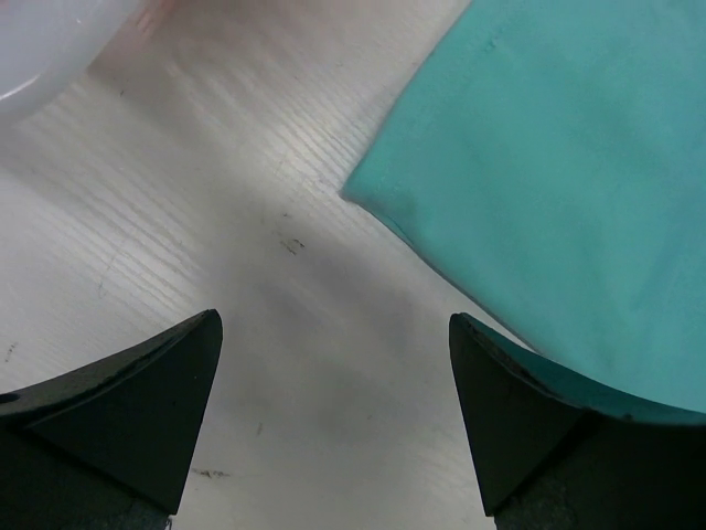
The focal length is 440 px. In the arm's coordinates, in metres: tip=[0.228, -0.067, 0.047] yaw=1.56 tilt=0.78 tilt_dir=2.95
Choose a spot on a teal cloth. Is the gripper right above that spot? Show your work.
Teal cloth: pixel (535, 162)
Going straight down, the gripper lands at: (326, 301)
Offset right in the image ≈ 0.084 m
Offset up in the image ≈ 0.058 m
Image right, in the arm's axes = (cos(yaw), sin(yaw)) = (cos(1.56), sin(1.56)) = (0.011, 1.000)
Image up, in the arm's axes = (-sin(yaw), cos(yaw)) = (-1.000, 0.011)
Move = offset right × image right + offset up × image up = 0.084 × (0.011, 1.000) + 0.058 × (-1.000, 0.011) = (-0.057, 0.085) m
Target = tip + move = (0.228, -0.067) + (-0.057, 0.085) = (0.171, 0.018) m
Length of the move = √((-0.057)² + 0.085²) = 0.102 m
Lined up (within 0.02 m)? 0.102 ≥ 0.02, so no
